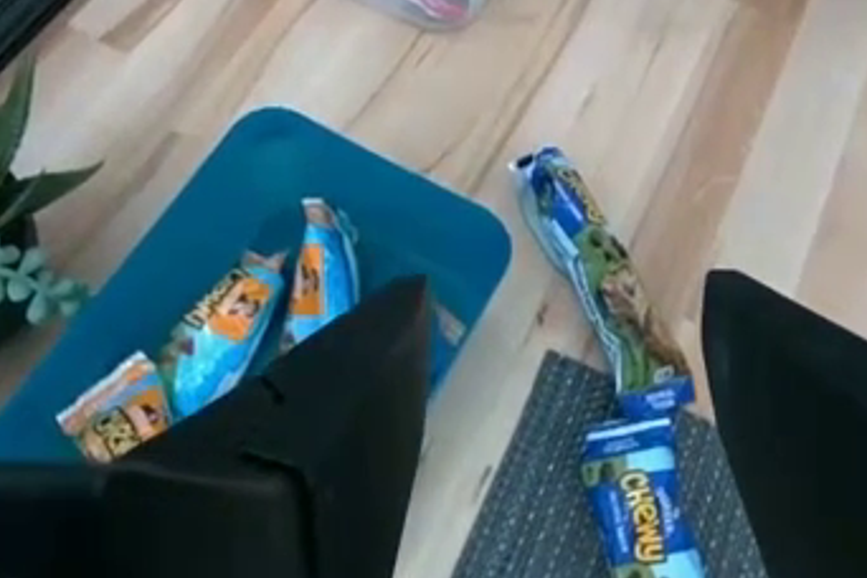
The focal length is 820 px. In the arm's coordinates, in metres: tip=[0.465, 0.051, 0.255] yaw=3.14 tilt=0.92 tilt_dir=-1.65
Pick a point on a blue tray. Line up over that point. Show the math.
Blue tray: pixel (280, 160)
Where the gripper would land: (461, 565)
Gap right in the image ~ -0.085 m
Gap up in the image ~ 0.154 m
Image right, in the arm's axes = (cos(yaw), sin(yaw)) = (cos(3.14), sin(3.14)) = (-1.000, 0.002)
Image up, in the arm's axes = (-sin(yaw), cos(yaw)) = (-0.002, -1.000)
Move = gap right * image right + gap up * image up = -0.085 * (-1.000, 0.002) + 0.154 * (-0.002, -1.000) = (0.085, -0.154) m
Goal = tip + move = (0.465, 0.051) + (0.085, -0.154) = (0.550, -0.103) m
Length of the move = sqrt(0.085**2 + (-0.154)**2) = 0.176 m
Lined up before moving (within 0.02 m)? 0.176 >= 0.02, so no
